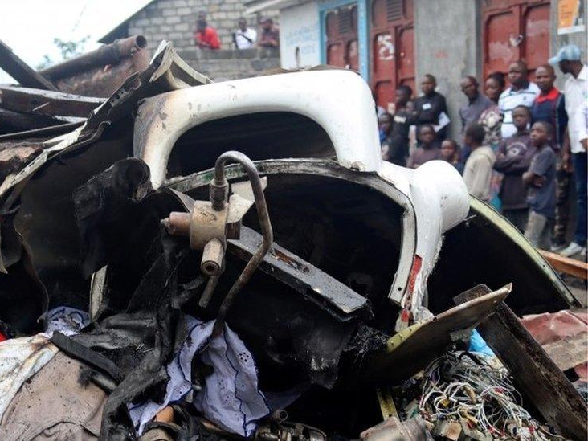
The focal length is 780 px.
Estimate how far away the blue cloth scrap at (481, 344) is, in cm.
375.6
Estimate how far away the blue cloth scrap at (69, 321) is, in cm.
344.7
